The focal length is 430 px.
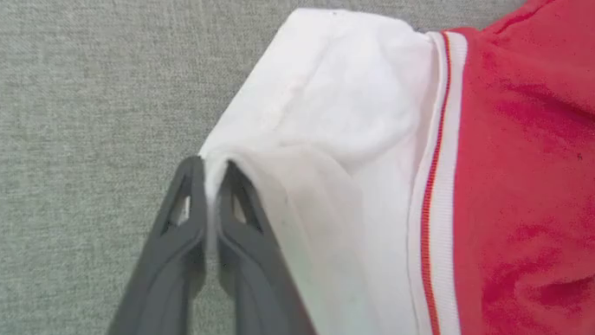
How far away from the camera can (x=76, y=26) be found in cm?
13.4

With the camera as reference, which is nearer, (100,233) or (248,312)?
(248,312)

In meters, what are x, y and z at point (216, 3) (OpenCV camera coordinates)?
(-0.030, -0.062, 0.156)

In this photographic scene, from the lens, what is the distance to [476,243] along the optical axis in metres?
0.172

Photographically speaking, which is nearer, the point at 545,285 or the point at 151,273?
the point at 151,273

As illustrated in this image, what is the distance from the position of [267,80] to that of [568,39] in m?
0.157

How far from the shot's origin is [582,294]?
188 mm

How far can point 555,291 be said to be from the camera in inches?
7.20

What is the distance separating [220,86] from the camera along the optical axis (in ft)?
0.492

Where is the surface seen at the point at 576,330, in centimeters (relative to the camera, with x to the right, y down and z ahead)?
(9.9, 5.8, 17.8)

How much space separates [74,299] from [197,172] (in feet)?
0.227

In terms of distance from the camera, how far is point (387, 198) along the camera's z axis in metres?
0.162

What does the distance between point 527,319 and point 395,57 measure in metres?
0.105

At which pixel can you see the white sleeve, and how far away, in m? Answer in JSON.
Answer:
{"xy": [341, 100], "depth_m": 0.157}

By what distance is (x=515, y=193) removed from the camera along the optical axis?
185mm

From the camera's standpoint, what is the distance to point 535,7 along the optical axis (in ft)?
0.710

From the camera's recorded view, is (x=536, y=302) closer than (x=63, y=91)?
No

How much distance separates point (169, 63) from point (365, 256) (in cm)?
9.4
